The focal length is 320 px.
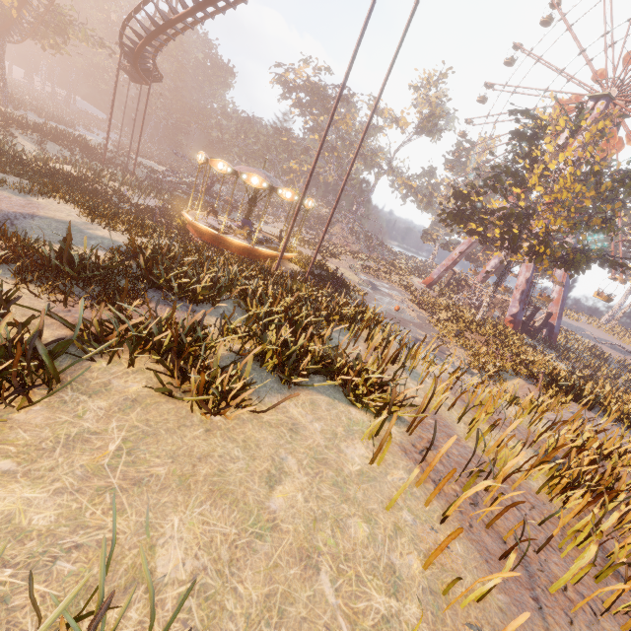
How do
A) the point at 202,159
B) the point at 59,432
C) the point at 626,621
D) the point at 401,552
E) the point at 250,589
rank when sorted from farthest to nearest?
the point at 202,159 > the point at 626,621 > the point at 401,552 > the point at 59,432 > the point at 250,589

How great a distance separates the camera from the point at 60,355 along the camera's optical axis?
493 cm

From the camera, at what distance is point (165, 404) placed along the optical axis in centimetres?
518

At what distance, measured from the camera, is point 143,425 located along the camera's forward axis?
4.66m

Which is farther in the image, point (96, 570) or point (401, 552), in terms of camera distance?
point (401, 552)

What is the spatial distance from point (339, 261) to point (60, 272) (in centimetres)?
3098

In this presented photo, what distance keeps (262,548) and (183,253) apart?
414 inches

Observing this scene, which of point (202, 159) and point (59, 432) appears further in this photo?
point (202, 159)

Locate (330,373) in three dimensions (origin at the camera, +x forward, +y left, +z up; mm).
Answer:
(7863, -381, -1438)

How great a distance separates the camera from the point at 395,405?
776cm

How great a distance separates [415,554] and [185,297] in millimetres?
7751

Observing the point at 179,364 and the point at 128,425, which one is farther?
the point at 179,364

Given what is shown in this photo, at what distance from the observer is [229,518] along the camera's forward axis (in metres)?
3.92

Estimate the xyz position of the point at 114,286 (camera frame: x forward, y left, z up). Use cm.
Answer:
(779, 495, 72)

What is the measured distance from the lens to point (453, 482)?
5.91m

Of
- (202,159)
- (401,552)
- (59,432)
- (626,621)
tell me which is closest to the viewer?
(59,432)

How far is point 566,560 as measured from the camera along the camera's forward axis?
18.8 ft

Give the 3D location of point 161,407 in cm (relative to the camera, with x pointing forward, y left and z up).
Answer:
(509, 249, -149)

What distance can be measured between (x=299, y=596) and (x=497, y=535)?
13.2ft

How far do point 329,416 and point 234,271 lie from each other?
21.8 ft

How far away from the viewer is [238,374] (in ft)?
19.2

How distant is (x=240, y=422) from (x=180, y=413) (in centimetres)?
98

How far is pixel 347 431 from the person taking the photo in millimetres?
6426
